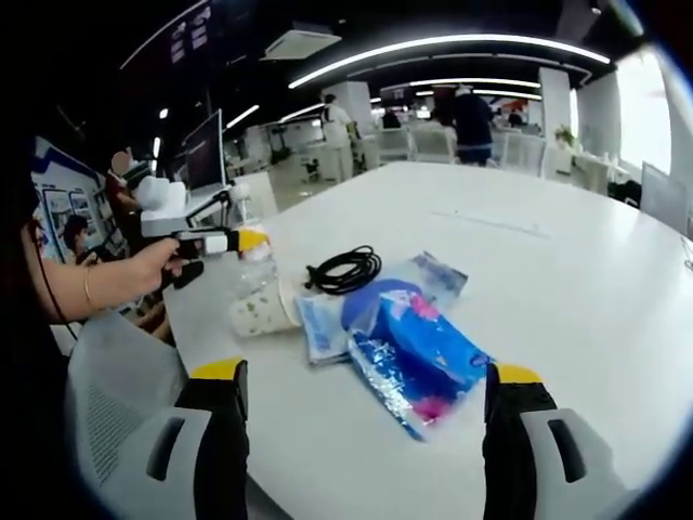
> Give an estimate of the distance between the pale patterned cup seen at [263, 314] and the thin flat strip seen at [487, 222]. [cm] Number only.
45.9
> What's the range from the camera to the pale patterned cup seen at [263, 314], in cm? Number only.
25.0
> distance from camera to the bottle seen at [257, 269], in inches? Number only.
12.6
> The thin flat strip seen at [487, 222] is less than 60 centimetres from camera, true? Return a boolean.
True
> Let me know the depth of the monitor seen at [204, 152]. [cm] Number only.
54.4
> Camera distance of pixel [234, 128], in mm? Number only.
3961
